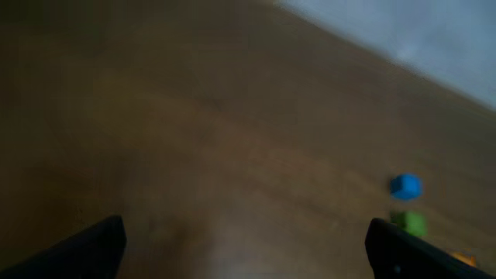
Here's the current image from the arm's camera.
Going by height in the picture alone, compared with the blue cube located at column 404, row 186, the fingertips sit lower.
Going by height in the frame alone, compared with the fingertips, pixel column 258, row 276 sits lower.
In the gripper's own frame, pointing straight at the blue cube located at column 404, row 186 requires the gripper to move down.
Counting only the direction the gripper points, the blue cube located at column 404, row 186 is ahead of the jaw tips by 230 mm.
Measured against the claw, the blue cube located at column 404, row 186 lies right.
